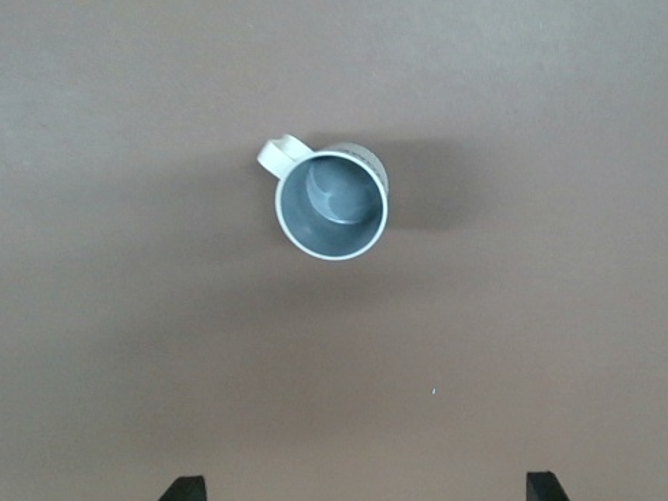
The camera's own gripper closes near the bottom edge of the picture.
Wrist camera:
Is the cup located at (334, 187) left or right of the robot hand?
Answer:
Left.
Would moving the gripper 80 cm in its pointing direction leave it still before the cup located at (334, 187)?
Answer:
No.
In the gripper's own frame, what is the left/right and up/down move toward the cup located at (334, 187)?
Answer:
4.9 cm to the left and 10.8 cm up.
